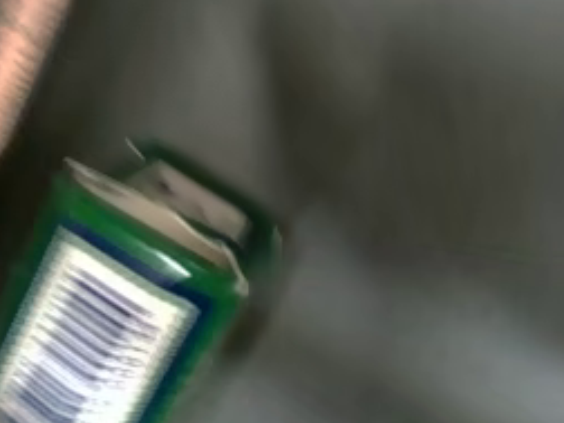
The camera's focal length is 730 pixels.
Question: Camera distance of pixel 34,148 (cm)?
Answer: 11.6 centimeters

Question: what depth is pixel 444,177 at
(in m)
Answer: 0.114 meters

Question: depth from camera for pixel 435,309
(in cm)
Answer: 11.9 centimeters

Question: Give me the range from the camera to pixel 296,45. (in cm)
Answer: 11.1 centimeters

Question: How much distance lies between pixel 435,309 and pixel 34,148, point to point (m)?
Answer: 0.070 meters

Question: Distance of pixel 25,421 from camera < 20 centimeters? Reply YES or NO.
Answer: YES

